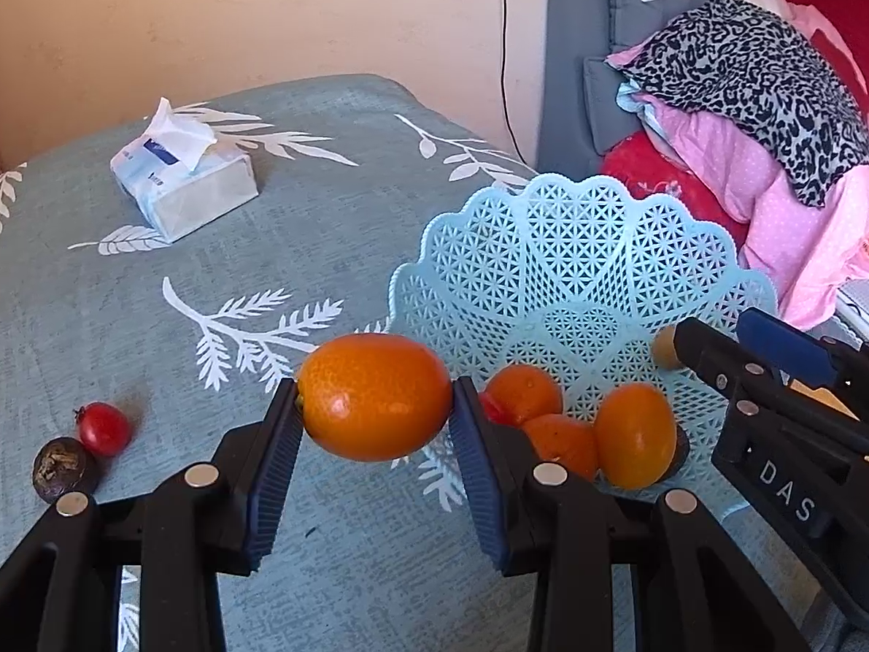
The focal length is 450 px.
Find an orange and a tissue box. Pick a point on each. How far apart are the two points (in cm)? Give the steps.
Orange: at (373, 393), depth ≈ 10.3 cm
Tissue box: at (183, 202), depth ≈ 32.3 cm
Gap in the image plane ≈ 17.0 cm
Depth gap = 32.3 - 10.3 = 22.0 cm
Total distance = √(gap in the image plane² + depth gap²) = √(17.0² + 22.0²) = 27.8 cm
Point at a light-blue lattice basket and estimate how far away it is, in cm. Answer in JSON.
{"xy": [564, 275], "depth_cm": 26.5}
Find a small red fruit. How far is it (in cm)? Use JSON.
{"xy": [102, 426], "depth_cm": 19.2}
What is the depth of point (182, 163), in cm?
32.7
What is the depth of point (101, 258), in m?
0.32
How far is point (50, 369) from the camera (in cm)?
23.9
